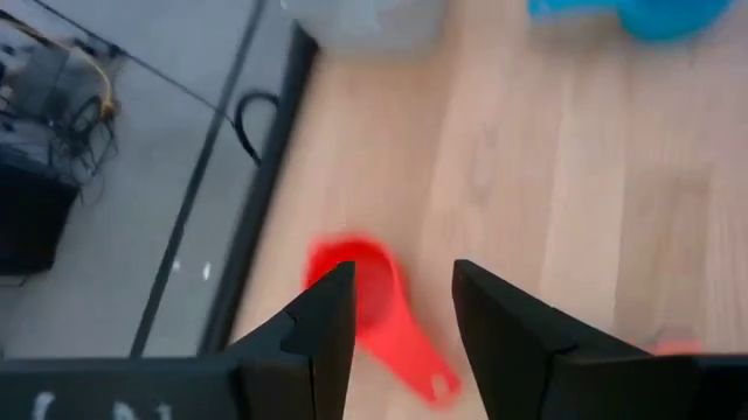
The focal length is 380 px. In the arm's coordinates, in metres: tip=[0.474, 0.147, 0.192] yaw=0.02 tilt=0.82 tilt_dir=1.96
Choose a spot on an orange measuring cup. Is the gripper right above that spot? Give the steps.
Orange measuring cup: at (390, 336)
Where the gripper would land: (488, 333)
Error right in the image ≈ -0.064 m
Error up in the image ≈ -0.001 m
Image right, in the arm's axes = (cos(yaw), sin(yaw)) = (cos(0.02), sin(0.02)) = (1.000, 0.020)
Image up, in the arm's axes = (-sin(yaw), cos(yaw)) = (-0.020, 1.000)
Move = error right × image right + error up × image up = -0.064 × (1.000, 0.020) + (-0.001) × (-0.020, 1.000) = (-0.064, -0.002) m
Goal = tip + move = (0.474, 0.147) + (-0.064, -0.002) = (0.410, 0.145) m
Distance to move = √((-0.064)² + (-0.002)²) = 0.064 m
Lined up (within 0.02 m)? 0.064 ≥ 0.02, so no
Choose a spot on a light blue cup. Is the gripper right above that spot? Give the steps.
Light blue cup: at (656, 19)
Where the gripper would land: (488, 333)
Error right in the image ≈ 0.146 m
Error up in the image ≈ 0.207 m
Image right, in the arm's axes = (cos(yaw), sin(yaw)) = (cos(0.02), sin(0.02)) = (1.000, 0.020)
Image up, in the arm's axes = (-sin(yaw), cos(yaw)) = (-0.020, 1.000)
Move = error right × image right + error up × image up = 0.146 × (1.000, 0.020) + 0.207 × (-0.020, 1.000) = (0.142, 0.210) m
Goal = tip + move = (0.474, 0.147) + (0.142, 0.210) = (0.616, 0.357) m
Distance to move = √(0.142² + 0.210²) = 0.254 m
Lined up (within 0.02 m)? 0.254 ≥ 0.02, so no
